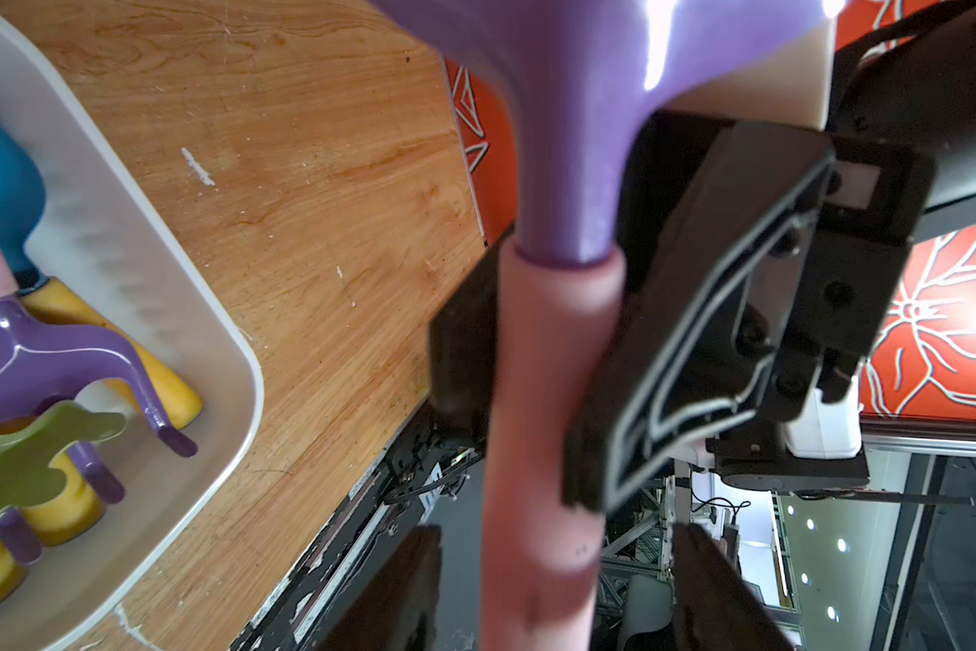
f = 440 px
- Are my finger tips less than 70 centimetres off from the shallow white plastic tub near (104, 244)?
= Yes.
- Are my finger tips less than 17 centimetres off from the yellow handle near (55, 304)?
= No.
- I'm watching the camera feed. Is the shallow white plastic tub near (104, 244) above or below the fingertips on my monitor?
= Above.
